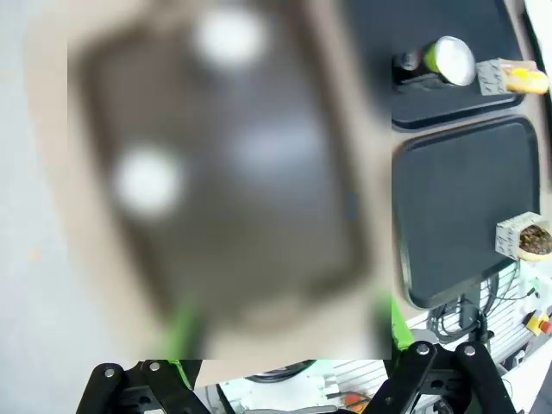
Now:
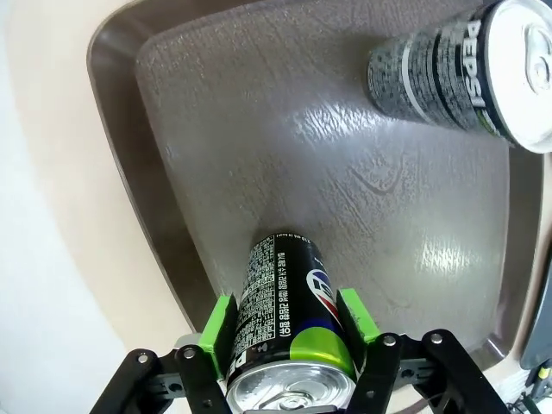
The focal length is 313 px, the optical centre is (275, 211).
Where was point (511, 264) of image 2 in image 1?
[343, 189]
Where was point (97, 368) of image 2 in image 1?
[52, 284]
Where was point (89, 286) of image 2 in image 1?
[55, 208]
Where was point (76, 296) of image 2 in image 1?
[46, 217]
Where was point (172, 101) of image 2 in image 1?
[112, 90]
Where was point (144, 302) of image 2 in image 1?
[88, 215]
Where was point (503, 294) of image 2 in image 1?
[347, 217]
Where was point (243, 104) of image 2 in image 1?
[146, 90]
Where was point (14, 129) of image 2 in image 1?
[23, 108]
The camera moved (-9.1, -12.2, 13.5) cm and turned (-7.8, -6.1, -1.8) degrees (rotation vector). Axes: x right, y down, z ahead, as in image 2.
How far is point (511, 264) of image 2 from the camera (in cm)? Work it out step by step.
In image 1: (343, 189)
Lens distortion: too large to triangulate
Depth by eye ≈ 22.6 cm
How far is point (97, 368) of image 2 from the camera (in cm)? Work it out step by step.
In image 1: (52, 284)
Lens distortion: too large to triangulate
Depth by eye ≈ 26.2 cm
